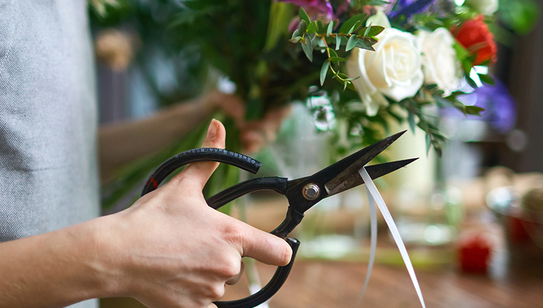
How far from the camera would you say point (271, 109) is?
0.63 meters

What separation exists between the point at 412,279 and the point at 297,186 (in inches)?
5.1

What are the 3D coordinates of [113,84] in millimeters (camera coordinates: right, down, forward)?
(-745, -329, 1879)

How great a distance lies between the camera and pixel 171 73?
1.69m

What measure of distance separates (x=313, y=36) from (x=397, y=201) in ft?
2.32

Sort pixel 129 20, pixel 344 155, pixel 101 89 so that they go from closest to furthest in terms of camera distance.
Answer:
pixel 344 155 → pixel 129 20 → pixel 101 89

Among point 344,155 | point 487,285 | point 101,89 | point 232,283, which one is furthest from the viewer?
point 101,89

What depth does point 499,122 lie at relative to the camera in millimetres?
1624

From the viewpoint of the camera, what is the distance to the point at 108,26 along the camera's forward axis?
1.38 metres

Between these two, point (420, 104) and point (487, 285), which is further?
point (487, 285)

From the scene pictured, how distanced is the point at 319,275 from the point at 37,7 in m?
0.62

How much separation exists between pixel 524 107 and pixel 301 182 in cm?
148

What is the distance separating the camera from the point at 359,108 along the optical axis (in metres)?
0.55

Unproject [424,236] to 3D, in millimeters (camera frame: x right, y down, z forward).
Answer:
(323, 175, 913)

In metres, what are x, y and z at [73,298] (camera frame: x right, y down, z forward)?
(-0.14, 0.10, 0.29)

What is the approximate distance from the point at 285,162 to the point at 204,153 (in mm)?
556

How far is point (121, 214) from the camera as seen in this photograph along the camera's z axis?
0.30 meters

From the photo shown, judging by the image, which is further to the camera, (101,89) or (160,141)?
(101,89)

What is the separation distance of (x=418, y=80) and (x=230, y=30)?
28 centimetres

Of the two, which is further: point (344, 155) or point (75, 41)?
point (344, 155)

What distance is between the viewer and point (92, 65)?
586 millimetres

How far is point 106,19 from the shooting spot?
1290 mm

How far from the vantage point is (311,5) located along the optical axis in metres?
0.42
